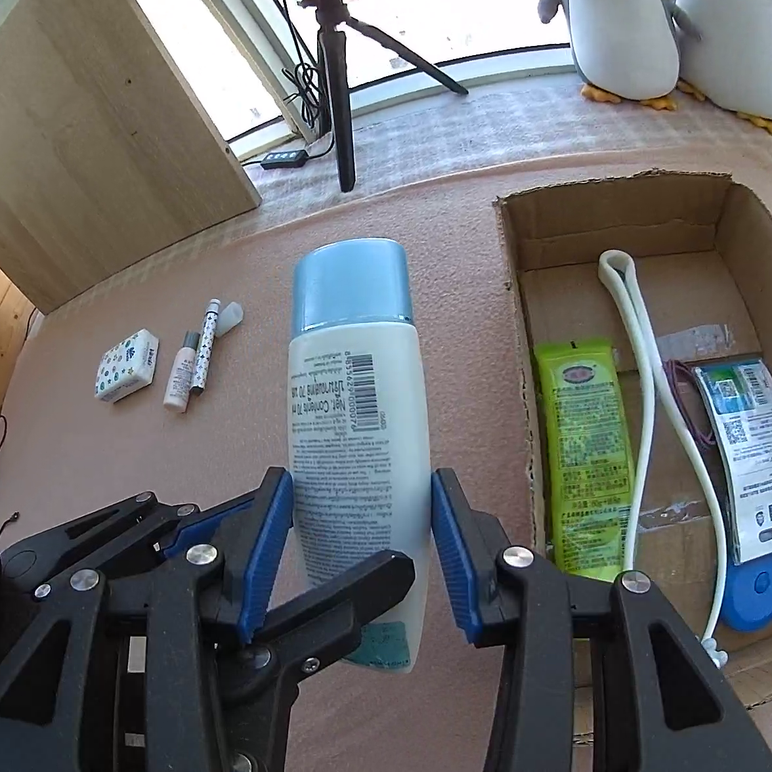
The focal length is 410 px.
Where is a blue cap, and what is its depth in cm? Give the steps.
Position in the image: (354, 281)
Edge pixels: (293, 292), (407, 278)
Size in the image = √((407 − 293)² + (292 − 278)²) = 115 px
Real size ≈ 3.8 cm
Distance from the camera = focal length × real size / size in the image = 410 × 3.8 / 115 = 13.5 cm
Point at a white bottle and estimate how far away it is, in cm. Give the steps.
Position in the image: (358, 423)
Edge pixels: (289, 460), (428, 453)
Size in the image = √((428 − 289)² + (460 − 453)²) = 139 px
Real size ≈ 4.2 cm
Distance from the camera = focal length × real size / size in the image = 410 × 4.2 / 139 = 12.4 cm
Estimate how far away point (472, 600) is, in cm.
6.9
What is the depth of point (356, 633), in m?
0.080
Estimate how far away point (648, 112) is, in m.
0.262
